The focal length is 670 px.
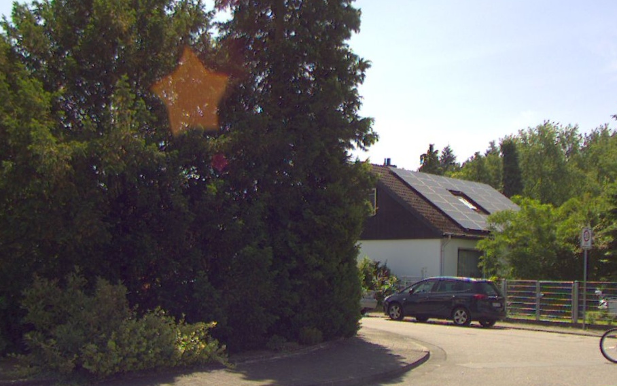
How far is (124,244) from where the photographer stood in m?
10.8

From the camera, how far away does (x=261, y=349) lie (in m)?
10.8

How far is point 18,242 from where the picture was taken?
10.3 meters

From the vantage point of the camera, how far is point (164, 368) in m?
9.06

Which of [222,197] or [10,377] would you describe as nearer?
[10,377]

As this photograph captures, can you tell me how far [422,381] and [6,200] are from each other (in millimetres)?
7315

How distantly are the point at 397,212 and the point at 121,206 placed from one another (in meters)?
22.5

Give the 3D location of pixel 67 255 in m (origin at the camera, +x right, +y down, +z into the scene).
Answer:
(-3.81, 0.92, 10.18)

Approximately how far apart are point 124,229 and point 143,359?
177 inches

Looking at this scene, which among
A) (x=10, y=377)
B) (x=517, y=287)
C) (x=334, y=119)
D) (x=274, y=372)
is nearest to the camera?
(x=10, y=377)

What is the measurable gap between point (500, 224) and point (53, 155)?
25657 millimetres

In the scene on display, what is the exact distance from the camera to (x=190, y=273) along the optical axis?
1227cm

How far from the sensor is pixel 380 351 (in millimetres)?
12119

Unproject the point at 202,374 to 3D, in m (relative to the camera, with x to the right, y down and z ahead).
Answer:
(-1.41, 2.31, 8.61)

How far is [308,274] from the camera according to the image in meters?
13.5

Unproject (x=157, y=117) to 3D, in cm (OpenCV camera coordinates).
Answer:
(-255, -123, 1124)

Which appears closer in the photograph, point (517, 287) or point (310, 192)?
point (310, 192)

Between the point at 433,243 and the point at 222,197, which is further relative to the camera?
the point at 433,243

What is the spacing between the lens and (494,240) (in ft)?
106

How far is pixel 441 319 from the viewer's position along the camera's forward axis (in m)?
24.2

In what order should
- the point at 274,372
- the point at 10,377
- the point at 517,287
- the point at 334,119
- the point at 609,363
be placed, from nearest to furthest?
the point at 10,377 → the point at 274,372 → the point at 609,363 → the point at 334,119 → the point at 517,287

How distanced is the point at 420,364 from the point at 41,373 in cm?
637

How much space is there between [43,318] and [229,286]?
3166mm
